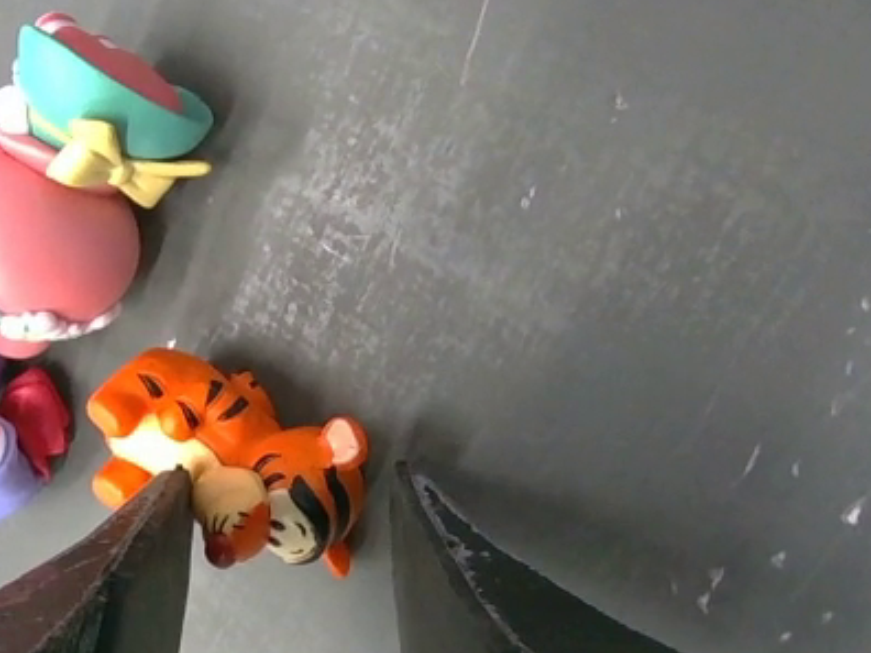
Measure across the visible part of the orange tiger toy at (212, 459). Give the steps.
Real size ≈ 4.9 cm
Edges: (89, 404), (354, 524)
Size in pixels = √((354 - 89)² + (524 - 404)²) = 291 px
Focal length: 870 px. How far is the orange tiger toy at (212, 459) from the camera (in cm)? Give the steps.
Depth = focal length · real size / size in pixels = 870 · 4.9 / 291 = 14.6 cm
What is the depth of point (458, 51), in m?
0.138
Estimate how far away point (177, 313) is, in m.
0.175
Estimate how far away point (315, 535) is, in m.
0.140
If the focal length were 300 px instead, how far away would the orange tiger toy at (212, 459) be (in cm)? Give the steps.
Depth = focal length · real size / size in pixels = 300 · 4.9 / 291 = 5.1 cm
